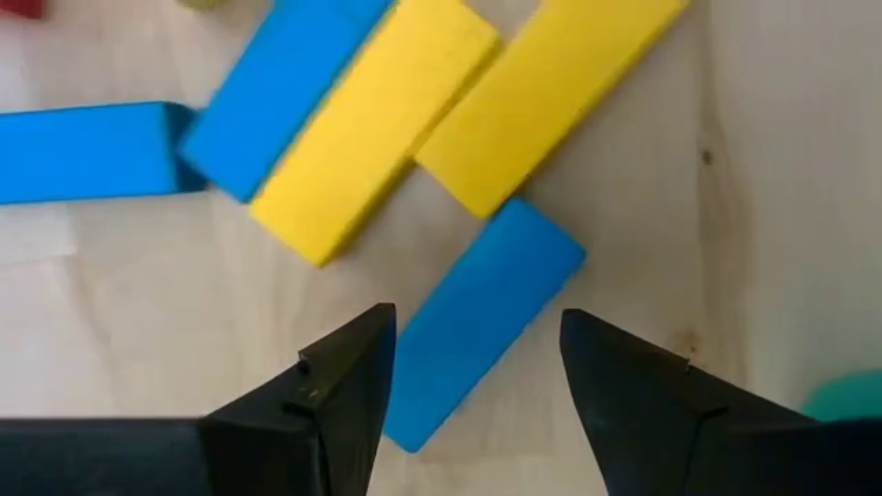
Input: I need the distance from the fingertips to the yellow block near <583, 40>.
A: 4.6 cm B: 1.8 cm C: 2.9 cm D: 7.3 cm
Output: D
Input: I need the distance from the fingertips to the blue rectangular block near <87, 152>.
A: 11.8 cm B: 26.9 cm C: 17.8 cm
Output: A
